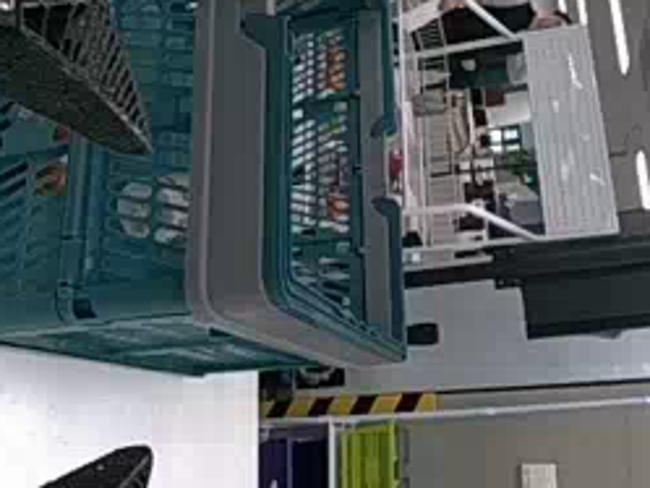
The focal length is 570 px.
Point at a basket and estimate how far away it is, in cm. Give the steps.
Location: (369, 444)
Opposite edges: (343, 473), (398, 473)
Apparent span = 398 − 343 = 55 px
Physical span ≈ 19.9 cm
Distance from the camera = focal length × physical span / apparent span = 570 × 19.9 / 55 = 206.2 cm
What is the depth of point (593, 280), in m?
1.535
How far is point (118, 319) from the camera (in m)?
0.336
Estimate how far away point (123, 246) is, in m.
0.354
